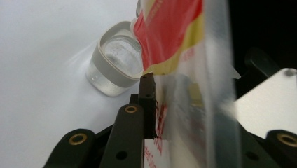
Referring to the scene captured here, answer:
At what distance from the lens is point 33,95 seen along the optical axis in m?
0.215

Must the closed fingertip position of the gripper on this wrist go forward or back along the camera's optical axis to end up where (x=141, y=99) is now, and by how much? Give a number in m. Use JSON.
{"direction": "back", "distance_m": 0.030}

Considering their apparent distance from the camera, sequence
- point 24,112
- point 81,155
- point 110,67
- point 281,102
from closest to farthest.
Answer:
1. point 81,155
2. point 281,102
3. point 110,67
4. point 24,112

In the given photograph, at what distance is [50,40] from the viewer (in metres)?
0.247

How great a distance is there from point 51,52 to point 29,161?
6.21 inches

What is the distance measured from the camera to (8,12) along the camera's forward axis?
0.758ft

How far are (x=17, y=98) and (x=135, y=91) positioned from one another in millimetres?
178

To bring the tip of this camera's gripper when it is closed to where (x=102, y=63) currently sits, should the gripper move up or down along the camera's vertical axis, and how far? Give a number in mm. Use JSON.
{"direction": "up", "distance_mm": 30}

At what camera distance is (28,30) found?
0.236m

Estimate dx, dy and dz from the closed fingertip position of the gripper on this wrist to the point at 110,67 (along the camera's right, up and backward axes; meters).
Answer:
(-0.055, 0.026, -0.066)

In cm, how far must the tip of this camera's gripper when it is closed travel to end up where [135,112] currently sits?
4.4

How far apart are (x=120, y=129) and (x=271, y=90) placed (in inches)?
4.08

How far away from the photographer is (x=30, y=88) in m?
0.216

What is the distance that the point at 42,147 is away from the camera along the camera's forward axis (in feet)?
0.668

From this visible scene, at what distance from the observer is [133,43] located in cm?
22.8

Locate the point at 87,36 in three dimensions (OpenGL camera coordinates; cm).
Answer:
(-11.1, 8.7, -28.1)

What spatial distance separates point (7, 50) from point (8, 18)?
0.053 metres

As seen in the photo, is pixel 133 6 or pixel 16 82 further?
pixel 133 6

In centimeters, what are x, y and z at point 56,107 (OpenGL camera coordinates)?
(-13.6, -3.5, -22.5)

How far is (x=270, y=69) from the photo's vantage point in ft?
1.319

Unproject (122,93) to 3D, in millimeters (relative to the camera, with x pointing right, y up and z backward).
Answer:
(-47, -18, -281)

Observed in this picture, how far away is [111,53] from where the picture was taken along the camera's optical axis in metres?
0.280

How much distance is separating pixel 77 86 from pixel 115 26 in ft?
0.391

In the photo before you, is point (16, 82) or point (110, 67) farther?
point (16, 82)

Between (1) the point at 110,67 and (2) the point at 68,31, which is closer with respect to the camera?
(1) the point at 110,67

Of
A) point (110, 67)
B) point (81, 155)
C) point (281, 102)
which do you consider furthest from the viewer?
point (110, 67)

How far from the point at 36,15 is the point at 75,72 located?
0.114m
